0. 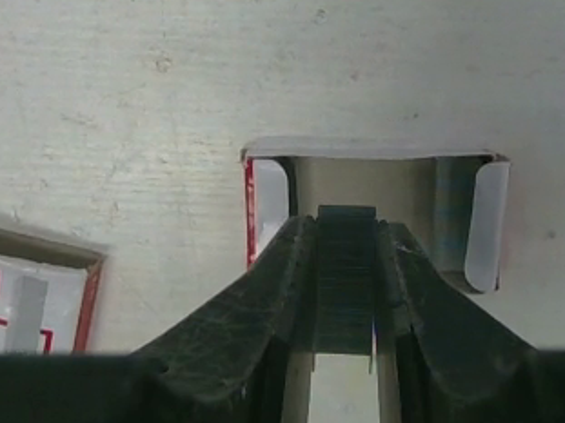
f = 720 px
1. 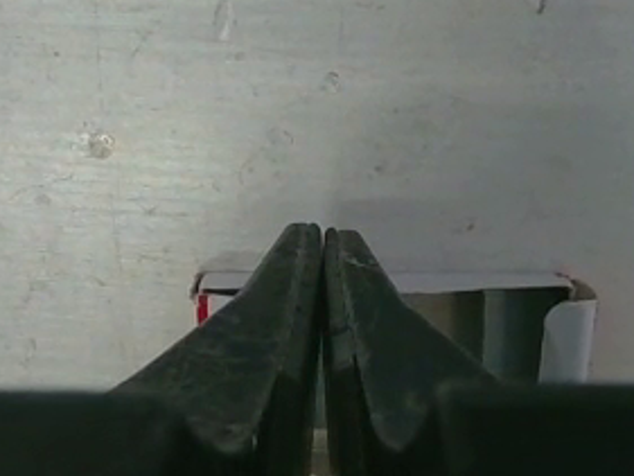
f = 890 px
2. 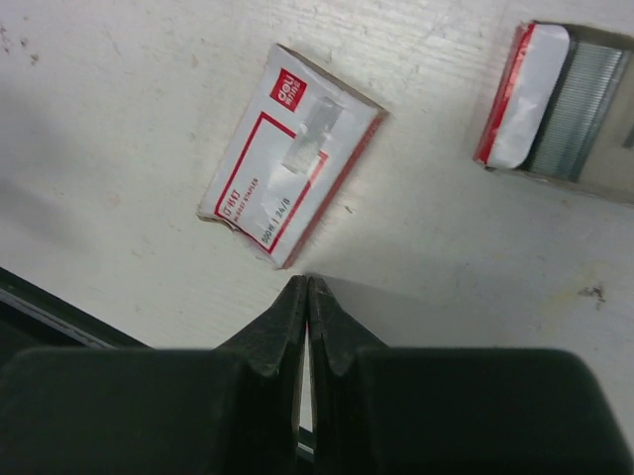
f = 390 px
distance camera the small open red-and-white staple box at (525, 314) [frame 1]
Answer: 0.161 metres.
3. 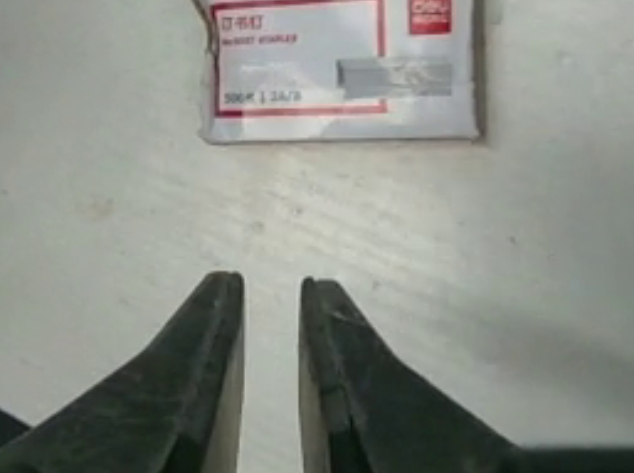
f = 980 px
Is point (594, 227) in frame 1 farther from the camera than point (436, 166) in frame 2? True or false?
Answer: True.
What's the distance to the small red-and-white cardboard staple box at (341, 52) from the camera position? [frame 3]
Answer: 0.220 metres.
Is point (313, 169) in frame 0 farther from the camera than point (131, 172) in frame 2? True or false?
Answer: True.
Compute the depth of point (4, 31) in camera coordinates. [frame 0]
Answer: 0.190 metres.
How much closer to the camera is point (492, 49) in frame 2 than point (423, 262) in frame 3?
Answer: 0.117 metres.
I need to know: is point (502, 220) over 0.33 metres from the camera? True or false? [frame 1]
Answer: False.
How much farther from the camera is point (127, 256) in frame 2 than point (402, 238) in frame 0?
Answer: 0.048 metres.
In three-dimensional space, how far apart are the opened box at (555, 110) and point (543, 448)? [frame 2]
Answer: 0.101 metres.
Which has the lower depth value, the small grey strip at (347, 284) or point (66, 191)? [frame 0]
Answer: The small grey strip at (347, 284).
